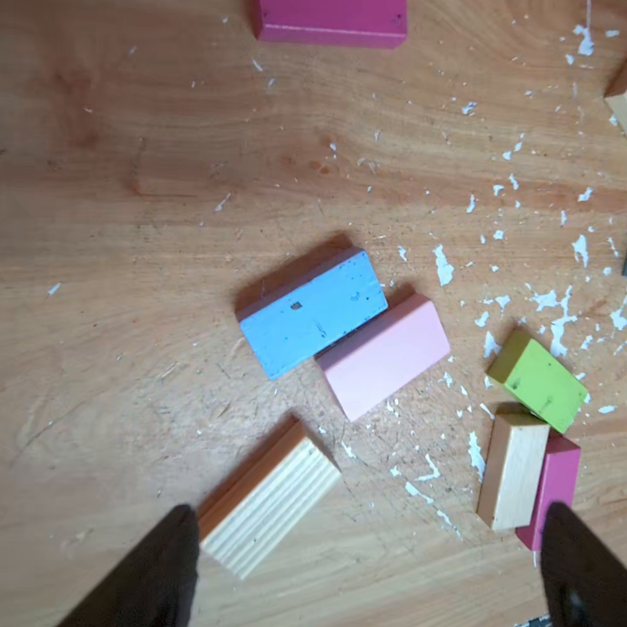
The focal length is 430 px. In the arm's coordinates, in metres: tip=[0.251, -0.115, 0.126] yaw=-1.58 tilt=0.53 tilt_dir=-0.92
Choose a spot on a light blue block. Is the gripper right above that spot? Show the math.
Light blue block: pixel (308, 315)
Spot straight below the gripper: (275, 379)
Offset right in the picture ≈ 0.015 m
Offset up in the picture ≈ 0.024 m
Picture right, in the arm's axes = (cos(yaw), sin(yaw)) = (cos(-1.58), sin(-1.58)) = (-0.009, -1.000)
Picture up, in the arm's axes = (-sin(yaw), cos(yaw)) = (1.000, -0.009)
Move = offset right × picture right + offset up × picture up = 0.015 × (-0.009, -1.000) + 0.024 × (1.000, -0.009) = (0.024, -0.015) m
New position = tip + move = (0.251, -0.115) + (0.024, -0.015) = (0.275, -0.130) m
Length of the move = √(0.024² + (-0.015)²) = 0.028 m
Lined up (within 0.02 m)? 0.028 ≥ 0.02, so no
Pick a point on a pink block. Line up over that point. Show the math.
Pink block: pixel (398, 344)
Spot straight below the gripper: (275, 379)
Offset right in the picture ≈ 0.057 m
Offset up in the picture ≈ 0.007 m
Picture right, in the arm's axes = (cos(yaw), sin(yaw)) = (cos(-1.58), sin(-1.58)) = (-0.009, -1.000)
Picture up, in the arm's axes = (-sin(yaw), cos(yaw)) = (1.000, -0.009)
Move = offset right × picture right + offset up × picture up = 0.057 × (-0.009, -1.000) + 0.007 × (1.000, -0.009) = (0.006, -0.057) m
New position = tip + move = (0.251, -0.115) + (0.006, -0.057) = (0.257, -0.172) m
Length of the move = √(0.006² + (-0.057)²) = 0.057 m
Already lined up (within 0.02 m)? 0.057 ≥ 0.02, so no
